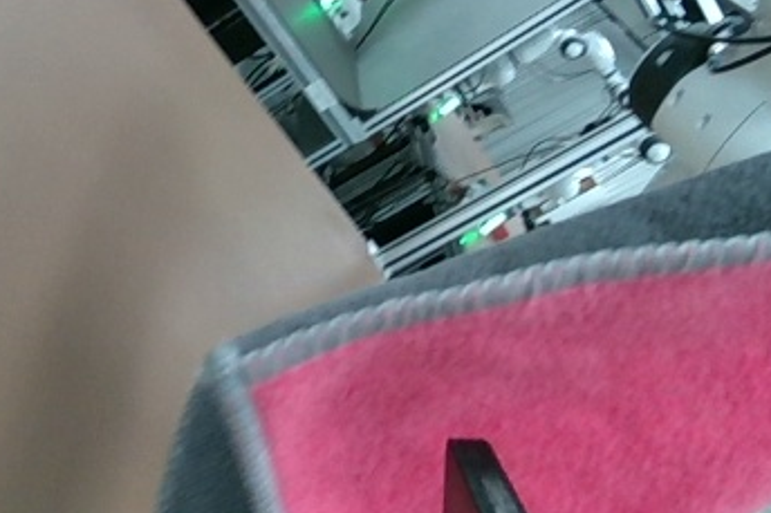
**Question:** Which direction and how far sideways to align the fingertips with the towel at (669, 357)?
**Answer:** Right 10 cm.

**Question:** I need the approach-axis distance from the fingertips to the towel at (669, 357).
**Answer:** 4 cm.

